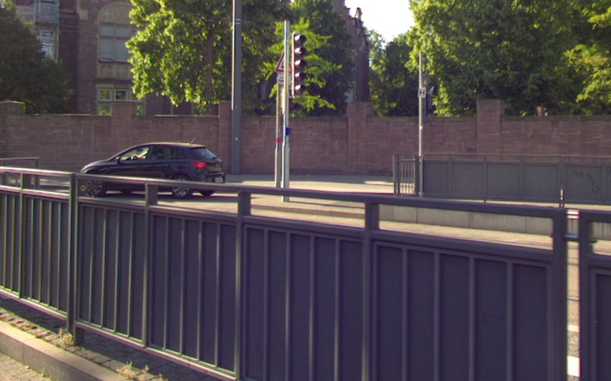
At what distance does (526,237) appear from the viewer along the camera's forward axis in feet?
34.9

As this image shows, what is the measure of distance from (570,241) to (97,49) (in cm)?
4375

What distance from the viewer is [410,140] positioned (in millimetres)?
23104

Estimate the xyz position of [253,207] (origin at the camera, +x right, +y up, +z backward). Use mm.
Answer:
(-1128, -345, -14550)

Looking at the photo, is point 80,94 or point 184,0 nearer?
point 184,0

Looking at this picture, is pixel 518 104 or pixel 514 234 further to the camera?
pixel 518 104

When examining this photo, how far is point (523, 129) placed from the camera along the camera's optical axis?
69.5 feet

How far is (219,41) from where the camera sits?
31445 mm

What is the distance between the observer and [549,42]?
75.2 feet

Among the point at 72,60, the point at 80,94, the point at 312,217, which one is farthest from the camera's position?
the point at 72,60

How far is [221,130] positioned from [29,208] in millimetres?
10104

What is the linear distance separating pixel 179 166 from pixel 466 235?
8.46 m

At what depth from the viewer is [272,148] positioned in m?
24.3

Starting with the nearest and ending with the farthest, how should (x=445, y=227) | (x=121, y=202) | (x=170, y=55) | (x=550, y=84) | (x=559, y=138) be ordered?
1. (x=445, y=227)
2. (x=121, y=202)
3. (x=559, y=138)
4. (x=550, y=84)
5. (x=170, y=55)

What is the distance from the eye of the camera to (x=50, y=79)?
36397 millimetres

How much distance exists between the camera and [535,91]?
2357 centimetres

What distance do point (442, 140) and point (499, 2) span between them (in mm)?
5407

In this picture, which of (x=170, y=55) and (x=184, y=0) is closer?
(x=184, y=0)

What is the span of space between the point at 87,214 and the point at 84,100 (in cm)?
3642

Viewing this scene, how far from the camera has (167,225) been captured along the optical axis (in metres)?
11.9

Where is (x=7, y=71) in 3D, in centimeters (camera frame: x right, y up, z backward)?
(-1623, 634, -3518)

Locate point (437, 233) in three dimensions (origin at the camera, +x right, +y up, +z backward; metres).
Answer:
(2.21, -0.69, -11.09)

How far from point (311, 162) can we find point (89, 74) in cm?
2940
